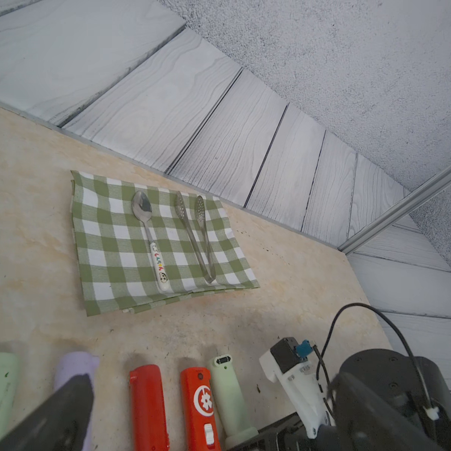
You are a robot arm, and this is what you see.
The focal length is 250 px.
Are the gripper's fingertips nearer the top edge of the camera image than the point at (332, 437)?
Yes.
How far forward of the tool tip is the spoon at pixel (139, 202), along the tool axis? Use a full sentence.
The axial distance from the jaws to the spoon at pixel (139, 202) is 35.6 centimeters.
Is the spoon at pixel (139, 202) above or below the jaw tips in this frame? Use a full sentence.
In the frame, the spoon at pixel (139, 202) is above the jaw tips.
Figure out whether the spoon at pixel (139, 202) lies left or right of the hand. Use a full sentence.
The side of the gripper that the spoon at pixel (139, 202) is on is the left.
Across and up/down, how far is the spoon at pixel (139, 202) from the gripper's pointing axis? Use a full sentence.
The alignment correction needed for the spoon at pixel (139, 202) in the end effector's frame is 11.3 centimeters to the left and 5.8 centimeters down.
